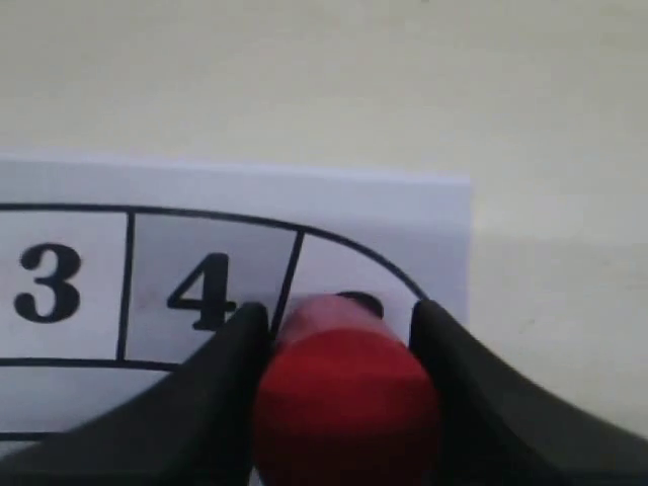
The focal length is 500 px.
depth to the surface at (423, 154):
16.0 centimetres
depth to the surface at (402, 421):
8.4 centimetres
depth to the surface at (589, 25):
17.0 centimetres
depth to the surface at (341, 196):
15.6 centimetres
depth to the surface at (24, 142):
15.5 centimetres
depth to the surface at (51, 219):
15.2 centimetres
